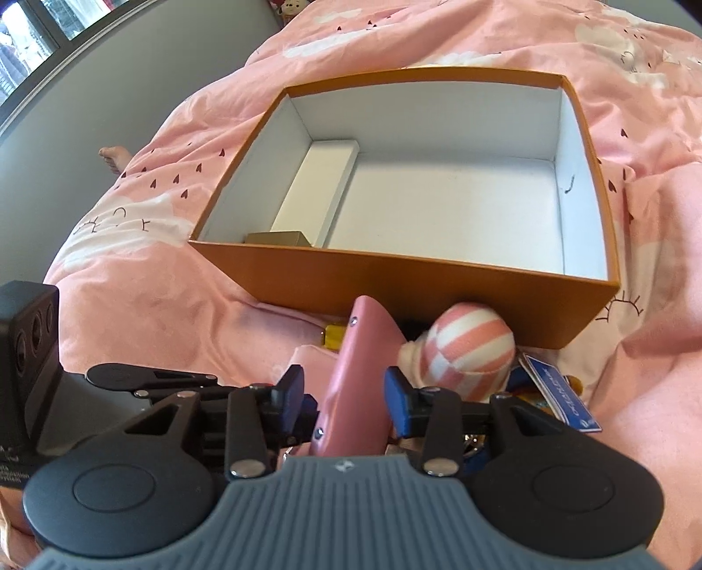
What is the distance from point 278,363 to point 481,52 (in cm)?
49.0

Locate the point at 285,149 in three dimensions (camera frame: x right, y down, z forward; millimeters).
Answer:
(-66, -163, 337)

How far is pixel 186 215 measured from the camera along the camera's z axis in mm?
382

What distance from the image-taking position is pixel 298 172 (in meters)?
0.362

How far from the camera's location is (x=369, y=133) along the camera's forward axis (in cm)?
34.6

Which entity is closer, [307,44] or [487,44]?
[487,44]

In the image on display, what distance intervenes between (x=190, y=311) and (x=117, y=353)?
9.2cm

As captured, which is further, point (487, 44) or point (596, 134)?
point (487, 44)

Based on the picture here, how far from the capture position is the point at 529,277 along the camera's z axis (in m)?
0.146

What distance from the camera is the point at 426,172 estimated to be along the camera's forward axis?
1.108 ft

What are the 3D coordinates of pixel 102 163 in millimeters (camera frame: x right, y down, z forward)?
(-994, -545, 997)

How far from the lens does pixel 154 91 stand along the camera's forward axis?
3.552 feet

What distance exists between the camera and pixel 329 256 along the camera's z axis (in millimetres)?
193

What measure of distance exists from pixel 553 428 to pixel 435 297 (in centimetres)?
14.0

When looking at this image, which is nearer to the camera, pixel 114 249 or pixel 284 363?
pixel 284 363

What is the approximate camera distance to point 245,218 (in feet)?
0.982

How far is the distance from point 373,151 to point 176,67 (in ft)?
4.722

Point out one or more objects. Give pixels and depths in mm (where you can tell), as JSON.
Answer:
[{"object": "sock ball", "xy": [465, 350], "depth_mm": 160}, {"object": "white flat box", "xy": [316, 188], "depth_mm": 343}, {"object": "small gold box", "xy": [281, 239]}]
